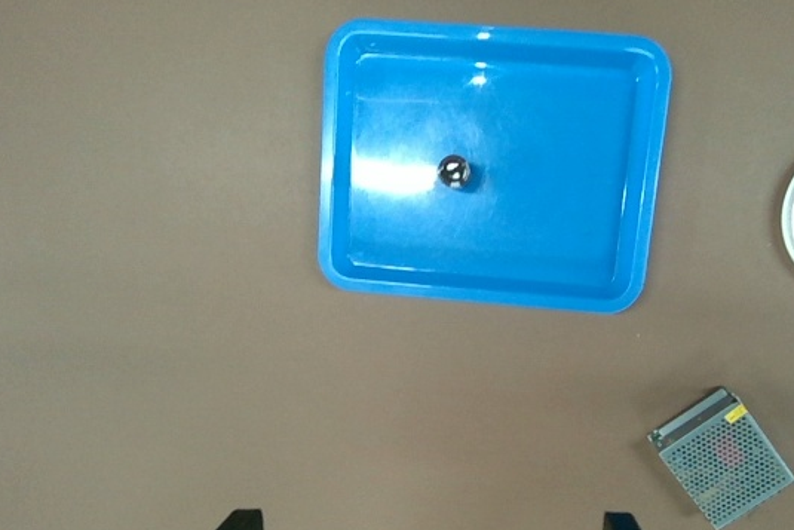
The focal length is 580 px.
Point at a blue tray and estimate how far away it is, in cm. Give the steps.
Position in the image: (551, 113)
Opposite edges: (323, 150), (656, 177)
Span in the image = √((656 - 323)² + (177 - 150)²) = 334 px
Physical span ≈ 33.0 cm
Distance from the camera = focal length × physical span / span in the image = 580 × 33.0 / 334 = 57.3 cm
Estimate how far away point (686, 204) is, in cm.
58.7
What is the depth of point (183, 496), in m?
0.685
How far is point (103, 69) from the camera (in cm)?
59.8
